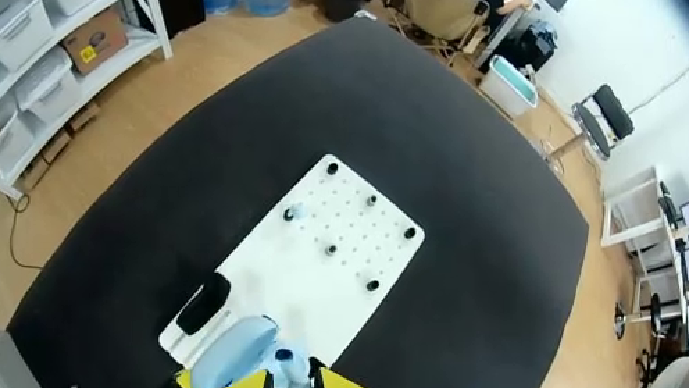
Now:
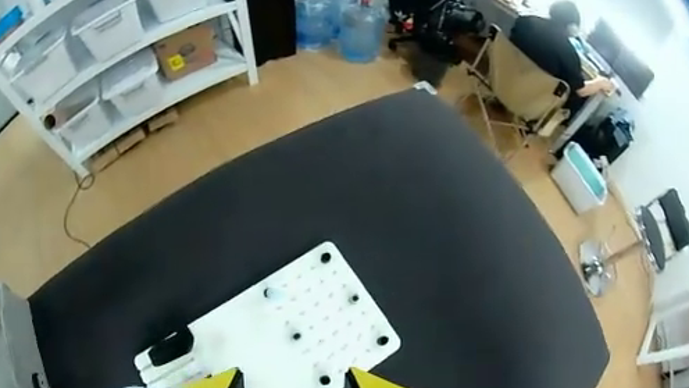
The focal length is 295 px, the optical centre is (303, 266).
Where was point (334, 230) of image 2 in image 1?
[328, 143]
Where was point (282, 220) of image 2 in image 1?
[276, 145]
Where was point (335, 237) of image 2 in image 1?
[332, 149]
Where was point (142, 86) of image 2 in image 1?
[59, 86]
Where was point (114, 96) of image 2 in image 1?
[33, 103]
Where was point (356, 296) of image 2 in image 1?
[373, 197]
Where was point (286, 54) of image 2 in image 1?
[196, 22]
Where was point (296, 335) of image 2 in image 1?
[331, 248]
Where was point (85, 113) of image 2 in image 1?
[6, 130]
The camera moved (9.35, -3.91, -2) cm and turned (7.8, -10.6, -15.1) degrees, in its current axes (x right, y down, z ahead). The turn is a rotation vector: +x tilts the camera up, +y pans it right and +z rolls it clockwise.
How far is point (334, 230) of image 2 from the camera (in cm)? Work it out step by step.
In image 1: (328, 143)
Lens distortion: too large to triangulate
Estimated depth ≈ 38.1 cm
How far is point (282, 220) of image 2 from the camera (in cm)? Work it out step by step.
In image 1: (276, 145)
Lens distortion: too large to triangulate
Estimated depth ≈ 38.6 cm
